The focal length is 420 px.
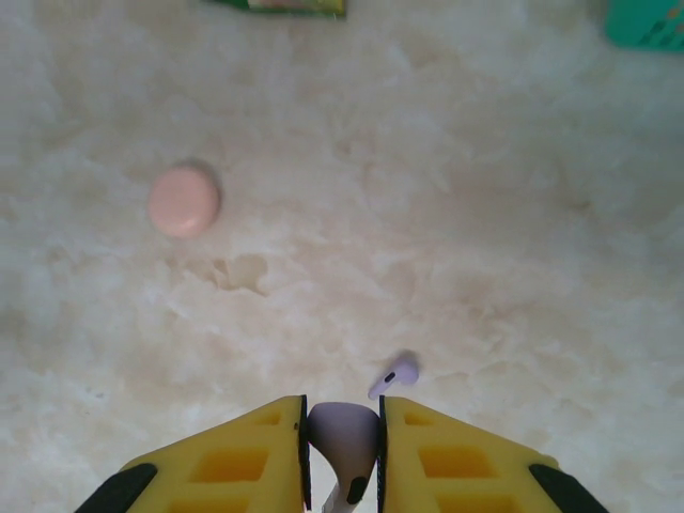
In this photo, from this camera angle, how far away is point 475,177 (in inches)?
10.55

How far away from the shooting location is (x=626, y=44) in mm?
258

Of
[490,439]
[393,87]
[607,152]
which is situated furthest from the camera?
[393,87]

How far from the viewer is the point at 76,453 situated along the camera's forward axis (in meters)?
0.28

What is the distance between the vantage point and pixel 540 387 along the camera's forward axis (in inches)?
9.43

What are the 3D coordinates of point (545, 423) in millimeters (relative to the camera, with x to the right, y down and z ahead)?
(115, 92, 235)

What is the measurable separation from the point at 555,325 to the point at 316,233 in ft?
0.51

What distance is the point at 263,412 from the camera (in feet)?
0.27

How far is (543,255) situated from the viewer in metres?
0.25

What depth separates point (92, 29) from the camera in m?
0.34

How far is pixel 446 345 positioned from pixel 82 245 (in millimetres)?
267

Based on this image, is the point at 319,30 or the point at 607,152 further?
the point at 319,30

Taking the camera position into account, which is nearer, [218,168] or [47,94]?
[218,168]

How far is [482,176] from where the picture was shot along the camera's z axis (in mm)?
267

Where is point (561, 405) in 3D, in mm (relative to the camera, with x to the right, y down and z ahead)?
(124, 82, 236)

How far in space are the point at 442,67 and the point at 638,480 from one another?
0.27 meters

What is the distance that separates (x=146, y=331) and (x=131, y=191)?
0.10 m

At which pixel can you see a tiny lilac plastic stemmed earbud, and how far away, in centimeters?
(340, 422), 8.3 centimeters
